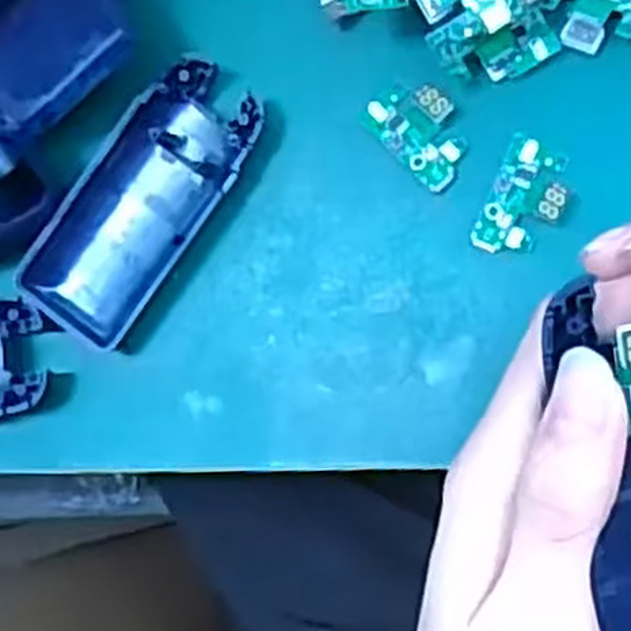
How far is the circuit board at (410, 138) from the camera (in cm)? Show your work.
Edge pixels: (371, 100), (453, 182)
Real size ≈ 4.0 cm
Apparent size = √((453 - 371)² + (182 - 100)²) = 116 px
Focal length ≈ 1000 px
Distance from the camera = focal length × real size / apparent size = 1000 × 4.0 / 116 = 34.5 cm
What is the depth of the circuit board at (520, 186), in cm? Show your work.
Edge pixels: (539, 140), (486, 253)
Real size ≈ 4.2 cm
Apparent size = √((539 - 486)² + (253 - 140)²) = 125 px
Distance from the camera = focal length × real size / apparent size = 1000 × 4.2 / 125 = 33.6 cm
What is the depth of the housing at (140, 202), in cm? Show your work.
Edge pixels: (218, 65), (42, 313)
Real size ≈ 10.8 cm
Apparent size = √((218 - 42)² + (313 - 65)²) = 304 px
Distance from the camera = focal length × real size / apparent size = 1000 × 10.8 / 304 = 35.5 cm
